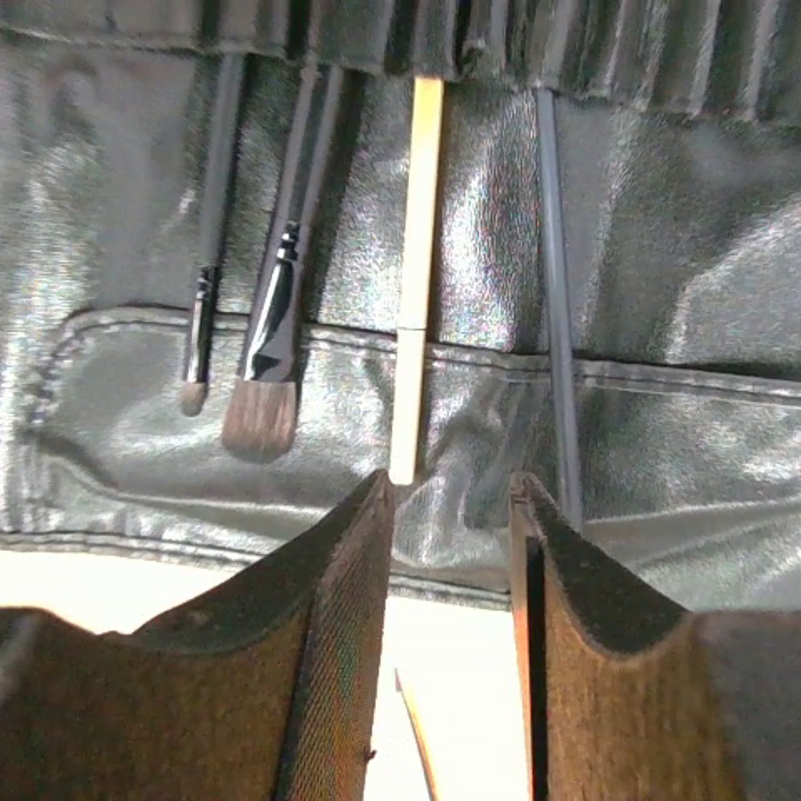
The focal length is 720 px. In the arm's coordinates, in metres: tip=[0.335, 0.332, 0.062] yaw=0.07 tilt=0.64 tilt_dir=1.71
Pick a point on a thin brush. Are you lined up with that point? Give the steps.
Thin brush: pixel (231, 65)
Spot straight below the gripper: (468, 435)
Offset right in the picture ≈ -0.054 m
Offset up in the picture ≈ 0.090 m
Picture right, in the arm's axes = (cos(yaw), sin(yaw)) = (cos(0.07), sin(0.07)) = (0.998, 0.070)
Picture up, in the arm's axes = (-sin(yaw), cos(yaw)) = (-0.070, 0.998)
Move = offset right · picture right + offset up · picture up = -0.054 · (0.998, 0.070) + 0.090 · (-0.070, 0.998) = (-0.060, 0.086) m
New position = tip + move = (0.335, 0.332) + (-0.060, 0.086) = (0.275, 0.418) m
Distance to move = √((-0.060)² + 0.086²) = 0.105 m
Lined up (within 0.02 m)? 0.105 ≥ 0.02, so no
